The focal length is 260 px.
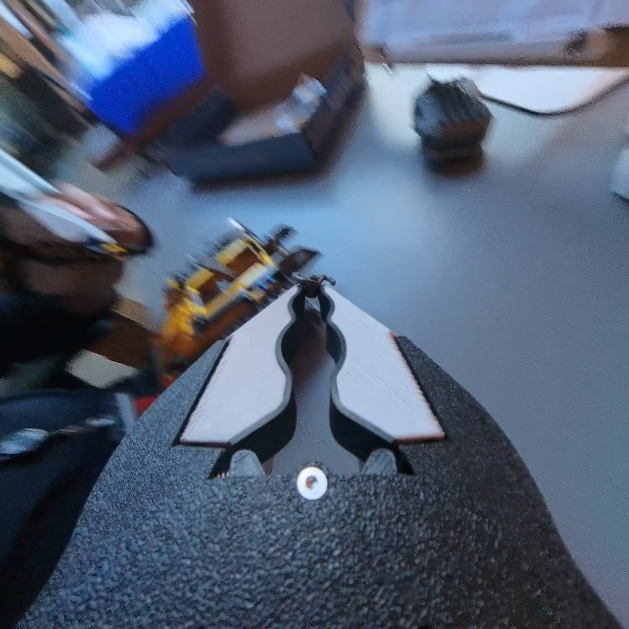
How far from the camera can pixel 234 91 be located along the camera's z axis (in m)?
0.56

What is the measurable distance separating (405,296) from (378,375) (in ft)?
0.53

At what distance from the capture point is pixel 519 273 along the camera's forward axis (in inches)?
7.77

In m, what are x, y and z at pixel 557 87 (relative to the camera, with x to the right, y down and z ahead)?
(0.243, -0.227, 0.264)

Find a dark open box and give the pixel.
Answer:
(265, 142)

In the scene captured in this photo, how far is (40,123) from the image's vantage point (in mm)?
3984

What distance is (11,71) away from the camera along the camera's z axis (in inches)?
144.17

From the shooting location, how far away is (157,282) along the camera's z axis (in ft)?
1.32

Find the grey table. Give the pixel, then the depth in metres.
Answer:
[476,272], 0.211 metres

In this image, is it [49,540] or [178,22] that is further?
[178,22]

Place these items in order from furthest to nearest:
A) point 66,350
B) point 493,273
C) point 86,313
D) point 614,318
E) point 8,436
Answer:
point 66,350, point 86,313, point 8,436, point 493,273, point 614,318

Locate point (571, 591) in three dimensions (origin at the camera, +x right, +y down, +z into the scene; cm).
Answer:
(4.1, 4.4, 4.2)

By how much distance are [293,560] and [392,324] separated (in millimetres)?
191

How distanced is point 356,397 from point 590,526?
15.5 centimetres

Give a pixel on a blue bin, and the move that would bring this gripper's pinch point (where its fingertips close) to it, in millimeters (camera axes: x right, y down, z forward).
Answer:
(142, 78), offset (-375, -503, 425)

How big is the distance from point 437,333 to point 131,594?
0.666 feet

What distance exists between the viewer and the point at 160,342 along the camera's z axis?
0.855ft

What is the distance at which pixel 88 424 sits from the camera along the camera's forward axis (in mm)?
285

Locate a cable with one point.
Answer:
(541, 113)

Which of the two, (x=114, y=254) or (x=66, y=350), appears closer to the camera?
(x=114, y=254)

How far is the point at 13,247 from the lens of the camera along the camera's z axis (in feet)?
0.66
